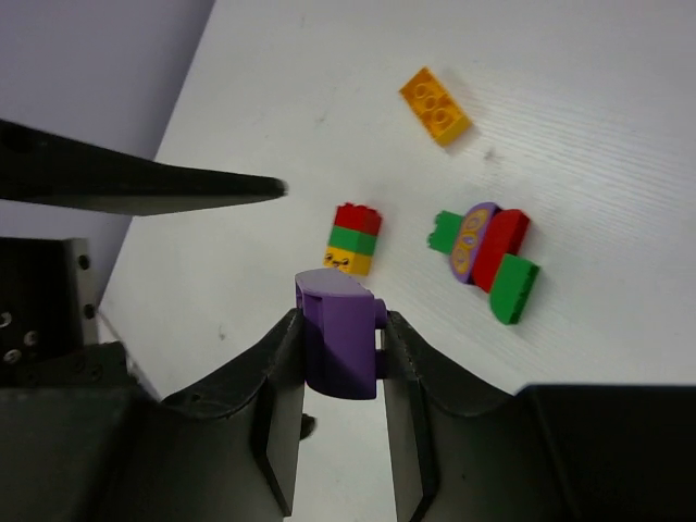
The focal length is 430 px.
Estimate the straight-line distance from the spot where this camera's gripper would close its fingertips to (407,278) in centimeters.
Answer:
23.3

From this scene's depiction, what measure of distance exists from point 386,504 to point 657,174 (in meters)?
0.326

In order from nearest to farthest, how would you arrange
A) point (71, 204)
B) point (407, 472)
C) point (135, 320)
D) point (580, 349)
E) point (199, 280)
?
point (407, 472)
point (71, 204)
point (580, 349)
point (199, 280)
point (135, 320)

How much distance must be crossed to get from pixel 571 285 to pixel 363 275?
0.171m

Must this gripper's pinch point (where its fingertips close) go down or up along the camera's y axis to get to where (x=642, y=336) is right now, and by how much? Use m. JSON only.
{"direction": "down", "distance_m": 0.029}

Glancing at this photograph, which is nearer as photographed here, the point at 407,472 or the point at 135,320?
the point at 407,472

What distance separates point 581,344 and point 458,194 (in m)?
0.147

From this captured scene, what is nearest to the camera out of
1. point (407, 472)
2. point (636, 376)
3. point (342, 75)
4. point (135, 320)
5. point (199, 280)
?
point (407, 472)

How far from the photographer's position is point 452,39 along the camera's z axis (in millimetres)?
375

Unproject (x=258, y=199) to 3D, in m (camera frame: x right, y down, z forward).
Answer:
(-0.032, -0.023, 0.162)

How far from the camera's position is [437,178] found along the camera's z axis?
1.212 feet

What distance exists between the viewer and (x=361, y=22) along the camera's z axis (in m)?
0.439

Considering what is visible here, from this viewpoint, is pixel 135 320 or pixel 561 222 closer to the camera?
pixel 561 222

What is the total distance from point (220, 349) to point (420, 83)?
0.364 m

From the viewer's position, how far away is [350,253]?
376 millimetres

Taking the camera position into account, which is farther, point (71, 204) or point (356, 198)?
point (356, 198)

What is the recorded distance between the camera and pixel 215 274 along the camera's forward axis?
1.733 ft

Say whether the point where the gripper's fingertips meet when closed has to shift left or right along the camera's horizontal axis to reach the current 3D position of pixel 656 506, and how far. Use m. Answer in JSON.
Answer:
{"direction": "right", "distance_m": 0.021}

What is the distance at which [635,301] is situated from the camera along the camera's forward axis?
0.277m

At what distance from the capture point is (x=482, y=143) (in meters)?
0.349

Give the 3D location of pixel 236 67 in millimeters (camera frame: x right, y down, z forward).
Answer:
(-140, -249, 554)

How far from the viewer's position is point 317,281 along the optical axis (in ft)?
0.484

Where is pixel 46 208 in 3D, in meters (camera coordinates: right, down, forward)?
(-0.431, -0.074, 0.613)

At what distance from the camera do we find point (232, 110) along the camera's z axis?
21.57 inches

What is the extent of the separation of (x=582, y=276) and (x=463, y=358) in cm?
10.6

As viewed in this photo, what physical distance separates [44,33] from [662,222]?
0.676 m

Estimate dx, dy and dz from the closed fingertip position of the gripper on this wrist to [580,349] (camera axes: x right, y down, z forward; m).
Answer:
(0.162, 0.041, 0.143)
